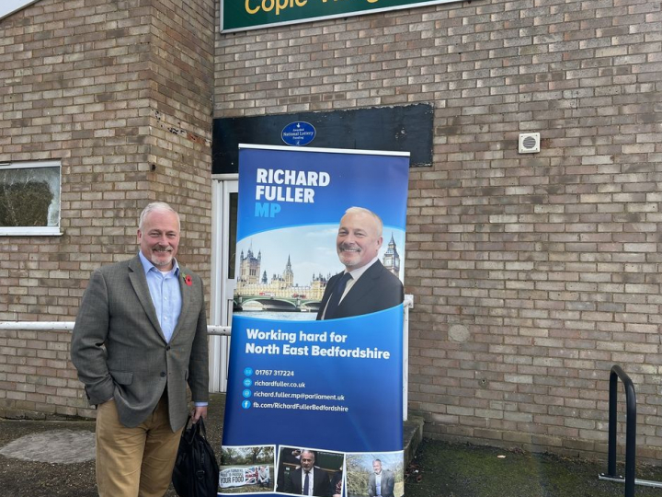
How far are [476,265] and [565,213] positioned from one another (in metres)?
0.80

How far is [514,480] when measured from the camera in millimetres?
3897

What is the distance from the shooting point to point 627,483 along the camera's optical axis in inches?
121

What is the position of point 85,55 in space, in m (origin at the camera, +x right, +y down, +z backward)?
(-2.25, -1.76, -4.95)

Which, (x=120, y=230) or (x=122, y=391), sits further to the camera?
(x=120, y=230)

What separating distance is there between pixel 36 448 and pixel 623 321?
15.1 feet

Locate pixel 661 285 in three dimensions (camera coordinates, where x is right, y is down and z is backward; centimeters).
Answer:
(250, 28, -425)

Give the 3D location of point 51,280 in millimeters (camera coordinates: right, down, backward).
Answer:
(-2573, 292, -4987)

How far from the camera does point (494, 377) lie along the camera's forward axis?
4.60 m

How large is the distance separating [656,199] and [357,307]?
2.77 m

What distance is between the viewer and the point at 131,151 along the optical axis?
15.6ft

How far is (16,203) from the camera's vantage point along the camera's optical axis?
518 cm

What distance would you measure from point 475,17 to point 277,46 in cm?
182

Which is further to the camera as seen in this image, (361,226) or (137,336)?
(361,226)

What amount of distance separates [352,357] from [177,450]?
1018mm

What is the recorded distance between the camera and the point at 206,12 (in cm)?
540

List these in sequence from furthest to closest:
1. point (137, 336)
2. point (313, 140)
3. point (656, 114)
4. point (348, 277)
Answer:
point (313, 140) > point (656, 114) > point (348, 277) > point (137, 336)

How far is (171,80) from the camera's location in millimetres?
4987

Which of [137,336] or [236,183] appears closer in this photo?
[137,336]

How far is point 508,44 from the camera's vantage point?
15.1 ft

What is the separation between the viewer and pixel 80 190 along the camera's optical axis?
16.2 ft

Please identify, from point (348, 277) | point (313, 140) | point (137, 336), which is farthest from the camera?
point (313, 140)

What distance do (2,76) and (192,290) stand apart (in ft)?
12.7
